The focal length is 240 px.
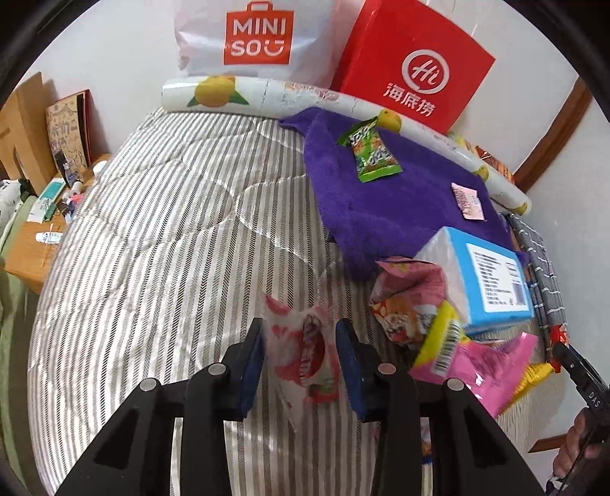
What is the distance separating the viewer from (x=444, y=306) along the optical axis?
131 millimetres

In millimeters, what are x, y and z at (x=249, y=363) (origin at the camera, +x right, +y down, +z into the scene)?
(-19, 37, 82)

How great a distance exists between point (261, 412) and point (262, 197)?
0.585ft

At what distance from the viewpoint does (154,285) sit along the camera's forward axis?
0.145 meters

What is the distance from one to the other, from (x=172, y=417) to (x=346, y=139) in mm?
323

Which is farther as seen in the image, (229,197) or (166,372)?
(229,197)

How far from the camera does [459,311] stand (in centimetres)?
14.7

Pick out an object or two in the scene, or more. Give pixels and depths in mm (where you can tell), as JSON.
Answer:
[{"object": "green snack packet", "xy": [371, 150], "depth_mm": 242}, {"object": "purple towel", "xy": [381, 190], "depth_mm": 259}, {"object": "wooden side table", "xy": [27, 244]}, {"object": "pink-and-white snack packet", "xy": [301, 354], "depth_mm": 124}]

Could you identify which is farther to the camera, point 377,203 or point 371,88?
point 371,88

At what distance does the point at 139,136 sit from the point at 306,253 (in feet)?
0.875

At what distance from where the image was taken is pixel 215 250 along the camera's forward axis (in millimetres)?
173

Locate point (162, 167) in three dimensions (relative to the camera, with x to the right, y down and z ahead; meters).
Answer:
(-0.146, -0.103, 0.201)

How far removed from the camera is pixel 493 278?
0.158m

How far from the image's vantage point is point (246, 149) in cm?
24.2

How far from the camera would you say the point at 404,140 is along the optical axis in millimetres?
301

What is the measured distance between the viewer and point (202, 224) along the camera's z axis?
0.181 meters

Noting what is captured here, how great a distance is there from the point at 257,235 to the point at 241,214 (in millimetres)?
26

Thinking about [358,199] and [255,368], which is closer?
[255,368]
